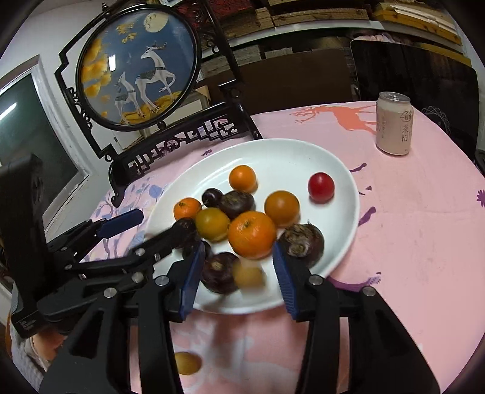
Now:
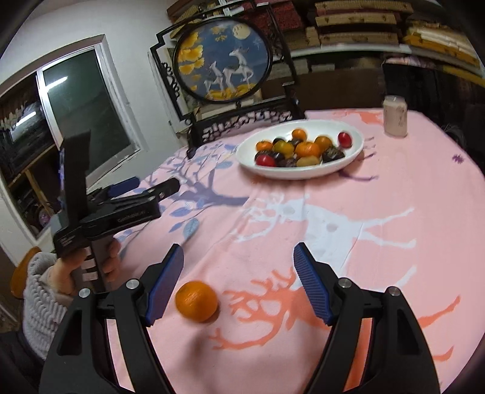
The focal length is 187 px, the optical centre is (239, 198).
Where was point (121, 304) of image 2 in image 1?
on the gripper
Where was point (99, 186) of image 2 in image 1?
[56, 226]
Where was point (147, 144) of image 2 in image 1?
[94, 168]
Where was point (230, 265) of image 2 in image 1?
out of view
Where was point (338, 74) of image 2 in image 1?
[299, 58]
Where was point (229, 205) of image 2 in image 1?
hidden
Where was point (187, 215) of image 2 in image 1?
hidden
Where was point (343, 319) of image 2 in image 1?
on the gripper
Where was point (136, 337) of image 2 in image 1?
on the gripper
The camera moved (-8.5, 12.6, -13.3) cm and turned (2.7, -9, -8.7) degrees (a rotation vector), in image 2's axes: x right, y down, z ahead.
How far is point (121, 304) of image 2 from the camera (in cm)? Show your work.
Match in image 1: it moves with the camera, so can't triangulate
Estimated depth ≈ 5.6 cm
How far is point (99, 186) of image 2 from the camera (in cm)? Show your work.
Match in image 1: (56, 226)
Lens distortion: too large to triangulate
Estimated depth ≈ 105.9 cm
